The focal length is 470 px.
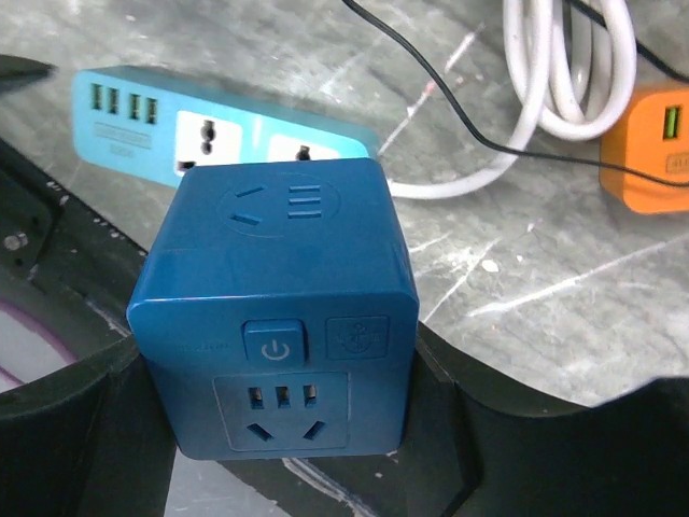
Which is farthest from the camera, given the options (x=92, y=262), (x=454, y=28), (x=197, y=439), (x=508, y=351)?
(x=92, y=262)

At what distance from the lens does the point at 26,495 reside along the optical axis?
0.188 feet

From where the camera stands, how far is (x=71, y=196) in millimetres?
291

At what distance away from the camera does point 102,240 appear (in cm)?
30.0

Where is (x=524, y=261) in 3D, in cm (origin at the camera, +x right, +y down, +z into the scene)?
(9.5, 0.1, 25.3)

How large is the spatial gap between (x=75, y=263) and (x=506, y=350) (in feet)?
0.938

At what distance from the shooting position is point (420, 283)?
0.885 feet

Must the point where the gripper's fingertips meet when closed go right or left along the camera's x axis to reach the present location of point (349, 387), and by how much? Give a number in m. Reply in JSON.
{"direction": "right", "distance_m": 0.017}

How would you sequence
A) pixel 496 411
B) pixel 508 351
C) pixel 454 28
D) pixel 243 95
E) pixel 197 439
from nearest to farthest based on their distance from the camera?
pixel 496 411 < pixel 197 439 < pixel 454 28 < pixel 243 95 < pixel 508 351

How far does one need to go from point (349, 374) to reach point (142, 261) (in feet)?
0.781

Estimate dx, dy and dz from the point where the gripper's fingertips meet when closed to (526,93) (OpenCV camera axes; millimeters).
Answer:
(88, -83, 40)

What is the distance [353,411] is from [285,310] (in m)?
0.035

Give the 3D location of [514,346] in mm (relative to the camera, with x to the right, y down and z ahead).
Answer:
(96, 50, 274)

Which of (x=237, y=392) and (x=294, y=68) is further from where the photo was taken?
(x=294, y=68)

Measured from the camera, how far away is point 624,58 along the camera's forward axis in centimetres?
17.3

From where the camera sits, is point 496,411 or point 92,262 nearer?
point 496,411

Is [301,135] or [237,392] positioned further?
[301,135]

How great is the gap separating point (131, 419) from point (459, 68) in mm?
203

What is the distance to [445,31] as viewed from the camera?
21.8 centimetres

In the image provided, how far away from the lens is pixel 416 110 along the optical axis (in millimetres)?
233

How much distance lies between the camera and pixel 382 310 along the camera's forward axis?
9.5 centimetres

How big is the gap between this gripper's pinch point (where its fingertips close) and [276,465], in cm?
24.1

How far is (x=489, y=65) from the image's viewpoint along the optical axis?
0.220 meters

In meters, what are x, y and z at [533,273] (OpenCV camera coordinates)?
(0.100, 0.008, 0.255)

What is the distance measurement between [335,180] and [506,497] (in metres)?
0.084

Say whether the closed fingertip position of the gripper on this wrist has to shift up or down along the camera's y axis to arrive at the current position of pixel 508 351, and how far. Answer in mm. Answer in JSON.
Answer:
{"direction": "down", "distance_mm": 36}

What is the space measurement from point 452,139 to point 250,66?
0.362 ft
